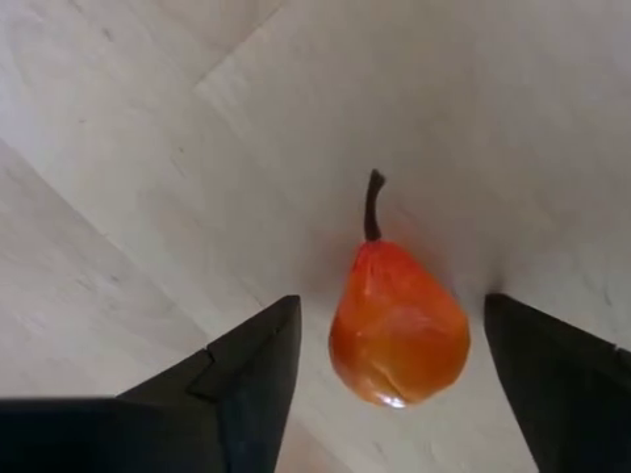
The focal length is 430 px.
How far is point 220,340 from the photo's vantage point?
0.079 meters

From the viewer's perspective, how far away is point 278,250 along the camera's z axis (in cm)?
10.6

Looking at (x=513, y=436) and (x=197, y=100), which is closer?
(x=197, y=100)

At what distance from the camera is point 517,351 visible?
86 millimetres

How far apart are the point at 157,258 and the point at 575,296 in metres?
0.105

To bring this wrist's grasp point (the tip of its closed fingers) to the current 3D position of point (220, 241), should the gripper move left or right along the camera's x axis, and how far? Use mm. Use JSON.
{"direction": "left", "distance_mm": 43}

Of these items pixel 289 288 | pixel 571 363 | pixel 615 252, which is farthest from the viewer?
pixel 289 288

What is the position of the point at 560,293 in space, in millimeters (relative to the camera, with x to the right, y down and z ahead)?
(58, 14, 96)

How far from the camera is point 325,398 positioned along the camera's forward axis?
127 millimetres

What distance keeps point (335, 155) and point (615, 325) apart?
0.259 ft

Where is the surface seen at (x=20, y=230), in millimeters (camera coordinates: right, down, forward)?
(-78, -2, 120)

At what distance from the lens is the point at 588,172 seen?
0.083m

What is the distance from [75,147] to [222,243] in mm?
40

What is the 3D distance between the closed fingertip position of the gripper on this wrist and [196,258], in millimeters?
52

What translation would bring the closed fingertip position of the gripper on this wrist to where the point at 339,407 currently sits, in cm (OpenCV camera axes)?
(-1.2, 3.2, 2.0)

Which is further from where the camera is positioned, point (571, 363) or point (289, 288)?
point (289, 288)

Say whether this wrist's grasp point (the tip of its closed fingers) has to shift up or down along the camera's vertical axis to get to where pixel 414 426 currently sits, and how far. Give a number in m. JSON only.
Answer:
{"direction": "down", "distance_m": 0.038}

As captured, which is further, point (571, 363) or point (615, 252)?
point (615, 252)

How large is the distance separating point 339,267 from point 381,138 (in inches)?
1.32

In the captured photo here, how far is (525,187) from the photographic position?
0.087 m

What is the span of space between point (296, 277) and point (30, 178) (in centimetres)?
7.0

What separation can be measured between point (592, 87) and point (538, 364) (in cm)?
5.4

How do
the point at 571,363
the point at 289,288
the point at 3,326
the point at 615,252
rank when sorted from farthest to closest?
the point at 3,326 → the point at 289,288 → the point at 615,252 → the point at 571,363

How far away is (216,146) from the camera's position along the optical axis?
9.7cm

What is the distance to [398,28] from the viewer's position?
0.079 metres

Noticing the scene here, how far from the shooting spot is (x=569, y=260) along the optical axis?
92 mm

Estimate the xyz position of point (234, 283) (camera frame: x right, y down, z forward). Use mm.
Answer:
(-21, 12, 113)
